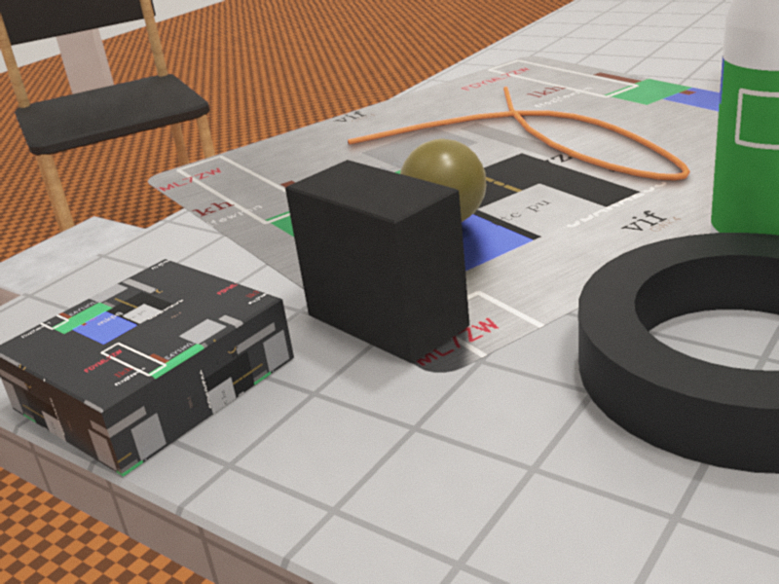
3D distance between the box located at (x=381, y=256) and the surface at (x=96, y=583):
1307 mm
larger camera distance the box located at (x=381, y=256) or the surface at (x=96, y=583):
The surface at (x=96, y=583)
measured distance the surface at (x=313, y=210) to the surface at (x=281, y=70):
4037 mm
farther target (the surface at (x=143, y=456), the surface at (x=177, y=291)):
The surface at (x=177, y=291)
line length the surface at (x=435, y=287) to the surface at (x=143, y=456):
121 mm
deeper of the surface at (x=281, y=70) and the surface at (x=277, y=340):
The surface at (x=281, y=70)
